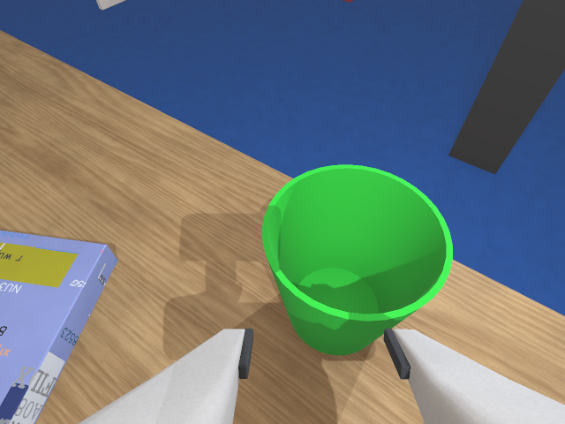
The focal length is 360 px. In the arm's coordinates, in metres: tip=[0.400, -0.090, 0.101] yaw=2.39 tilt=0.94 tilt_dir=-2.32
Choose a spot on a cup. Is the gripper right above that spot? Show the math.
Cup: at (353, 253)
Spot straight below the gripper: (302, 410)
Error right in the image ≈ 0.037 m
Error up in the image ≈ 0.092 m
Image right, in the arm's axes = (cos(yaw), sin(yaw)) = (cos(2.39), sin(2.39)) = (-0.731, 0.683)
Image up, in the arm's axes = (-sin(yaw), cos(yaw)) = (-0.683, -0.731)
Move = error right · image right + error up · image up = 0.037 · (-0.731, 0.683) + 0.092 · (-0.683, -0.731) = (-0.090, -0.042) m
Goal = tip + move = (0.400, -0.090) + (-0.090, -0.042) = (0.310, -0.132) m
Length of the move = √((-0.090)² + (-0.042)²) = 0.099 m
Lined up (within 0.02 m)? 0.099 ≥ 0.02, so no
